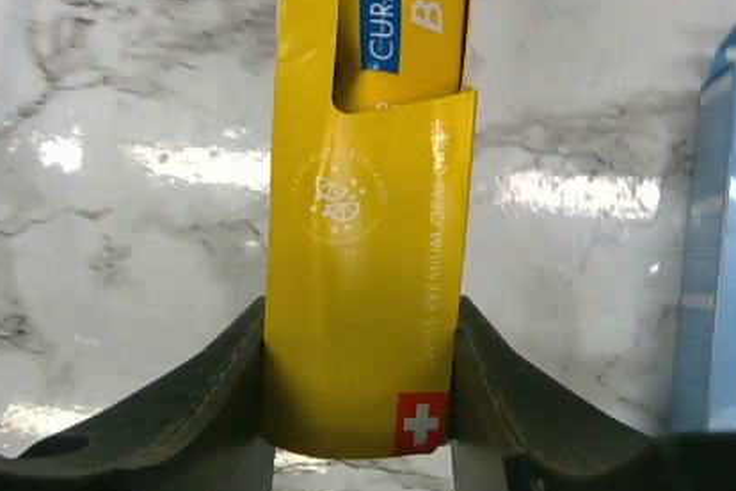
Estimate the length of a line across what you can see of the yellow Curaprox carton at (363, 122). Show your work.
Physical span ~ 3.4 cm
Edge pixels: (275, 119), (474, 127)
Span in pixels = sqrt((474 - 275)**2 + (127 - 119)**2) = 199 px
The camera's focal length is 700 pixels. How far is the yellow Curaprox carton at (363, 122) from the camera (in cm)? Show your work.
Depth = focal length * physical span / span in pixels = 700 * 3.4 / 199 = 12.0 cm
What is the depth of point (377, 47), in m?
0.121
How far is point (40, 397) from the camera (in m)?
0.246
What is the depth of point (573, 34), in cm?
24.5
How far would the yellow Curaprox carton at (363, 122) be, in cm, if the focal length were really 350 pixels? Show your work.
Depth = focal length * physical span / span in pixels = 350 * 3.4 / 199 = 6.0 cm
